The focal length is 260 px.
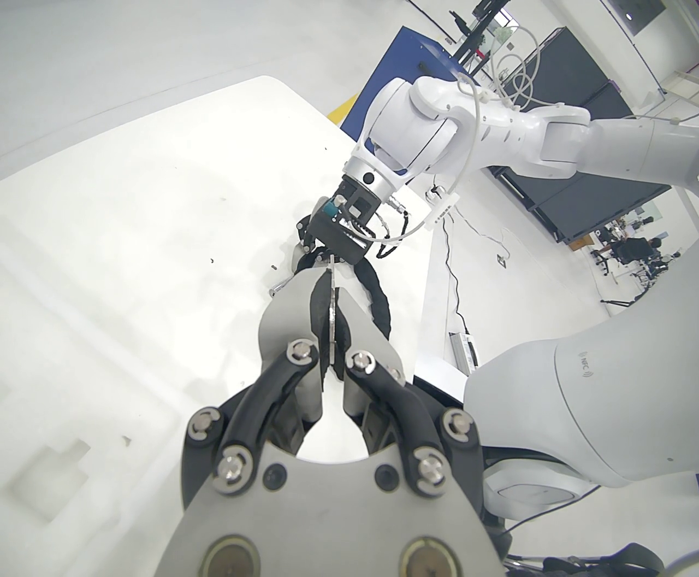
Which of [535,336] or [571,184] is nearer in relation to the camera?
[535,336]

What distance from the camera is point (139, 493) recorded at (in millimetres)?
211

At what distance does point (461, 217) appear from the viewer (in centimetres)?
250.1

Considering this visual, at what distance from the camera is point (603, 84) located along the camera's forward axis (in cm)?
239.4

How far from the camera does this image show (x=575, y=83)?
2511mm

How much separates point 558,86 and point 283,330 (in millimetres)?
4182

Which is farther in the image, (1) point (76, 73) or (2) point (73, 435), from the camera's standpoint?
(1) point (76, 73)

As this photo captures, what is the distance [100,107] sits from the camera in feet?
3.460

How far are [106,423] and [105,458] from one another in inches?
1.15

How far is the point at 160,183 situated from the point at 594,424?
666 millimetres

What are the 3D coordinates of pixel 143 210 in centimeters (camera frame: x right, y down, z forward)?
(-24.8, -10.8, 32.9)

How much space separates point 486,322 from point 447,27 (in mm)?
5579

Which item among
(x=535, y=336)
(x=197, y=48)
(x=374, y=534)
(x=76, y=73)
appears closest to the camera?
(x=374, y=534)

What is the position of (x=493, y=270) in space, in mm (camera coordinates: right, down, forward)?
(1447, -208, 2335)

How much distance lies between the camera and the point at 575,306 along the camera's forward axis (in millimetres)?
3110

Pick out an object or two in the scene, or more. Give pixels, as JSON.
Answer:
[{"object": "thin metal key", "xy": [331, 311]}]

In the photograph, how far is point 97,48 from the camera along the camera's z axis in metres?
1.177

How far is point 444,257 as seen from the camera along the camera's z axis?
2007 millimetres
